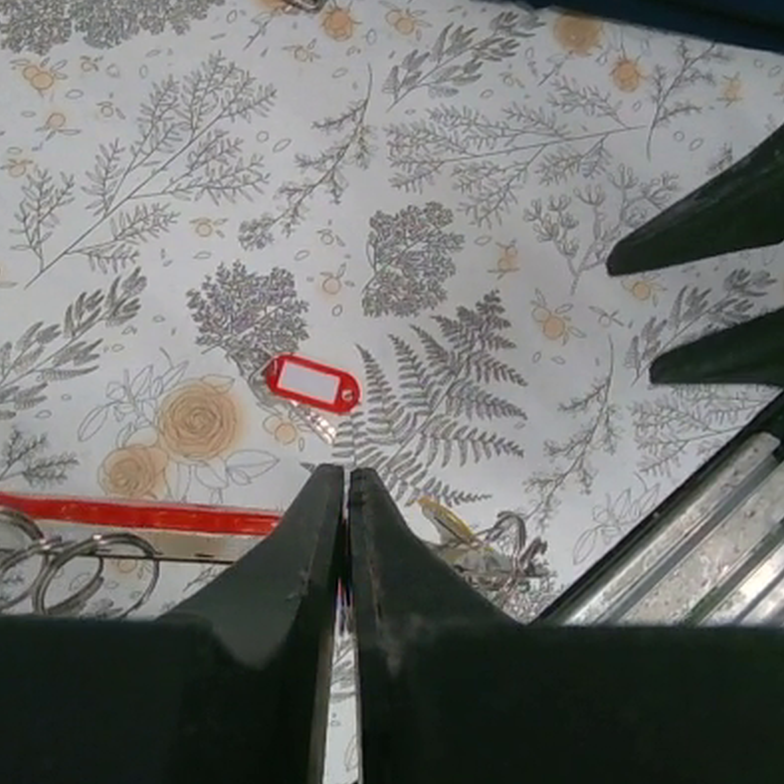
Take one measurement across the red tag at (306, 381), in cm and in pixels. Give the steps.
Real size ≈ 4.8 cm
Edge pixels: (268, 369), (358, 399)
Size in pixels = √((358 - 268)² + (399 - 369)²) = 95 px
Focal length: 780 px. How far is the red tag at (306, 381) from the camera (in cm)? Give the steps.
Depth = focal length × real size / size in pixels = 780 × 4.8 / 95 = 39.4 cm
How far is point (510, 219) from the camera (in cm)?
42.8
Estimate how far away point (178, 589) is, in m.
0.366
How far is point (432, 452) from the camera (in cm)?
39.6
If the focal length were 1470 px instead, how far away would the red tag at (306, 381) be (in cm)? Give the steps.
Depth = focal length × real size / size in pixels = 1470 × 4.8 / 95 = 74.3 cm
